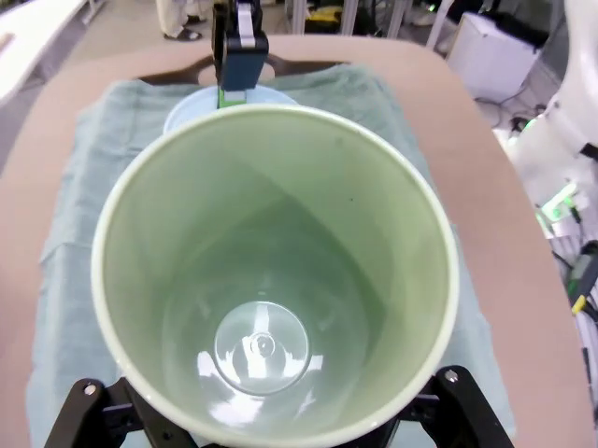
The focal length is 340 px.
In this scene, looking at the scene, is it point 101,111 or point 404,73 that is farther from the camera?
point 404,73

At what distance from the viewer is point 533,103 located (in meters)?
1.813

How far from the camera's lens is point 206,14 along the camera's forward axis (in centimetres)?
212.6

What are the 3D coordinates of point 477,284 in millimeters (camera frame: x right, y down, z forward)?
(160, 46, 260)

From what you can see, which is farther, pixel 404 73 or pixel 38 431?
pixel 404 73

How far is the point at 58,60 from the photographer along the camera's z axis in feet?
6.201

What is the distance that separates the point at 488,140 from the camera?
1.152 ft

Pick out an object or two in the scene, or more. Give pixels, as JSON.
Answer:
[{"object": "tumbler", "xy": [272, 281]}]

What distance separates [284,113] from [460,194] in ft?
0.870

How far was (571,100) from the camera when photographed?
1.091ft

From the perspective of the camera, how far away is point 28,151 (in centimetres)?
30.7

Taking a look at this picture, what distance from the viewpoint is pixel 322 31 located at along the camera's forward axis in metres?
1.698

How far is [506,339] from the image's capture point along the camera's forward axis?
237mm

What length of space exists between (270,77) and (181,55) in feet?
0.475

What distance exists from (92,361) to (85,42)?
279.5cm

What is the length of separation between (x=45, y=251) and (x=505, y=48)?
2.072 metres

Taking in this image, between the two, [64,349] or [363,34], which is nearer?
[64,349]

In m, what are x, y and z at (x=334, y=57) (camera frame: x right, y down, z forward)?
(0.055, -0.229, 0.406)
